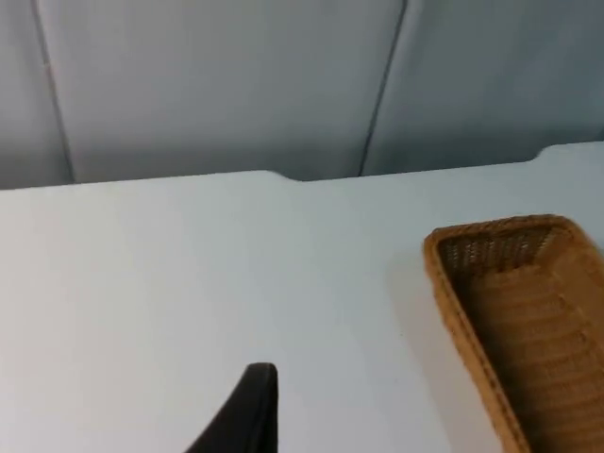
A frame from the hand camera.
(1) Does the basket at 455,312 or the spot at pixel 383,23 sit farther from the camera? Answer in JSON.
Solution: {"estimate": "spot at pixel 383,23"}
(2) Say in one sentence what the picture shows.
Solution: The picture shows a brown woven basket on a mostly bare white surface in front of a grey backdrop, with a black gripper tip at the bottom edge.
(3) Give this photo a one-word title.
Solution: Basket
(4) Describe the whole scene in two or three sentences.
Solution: A brown woven basket, cut off by the right edge of the photo, sits on a plain white surface and looks empty in the part that shows. Behind the surface is a grey backdrop with darker vertical lines. A black gripper tip pokes in at the bottom.
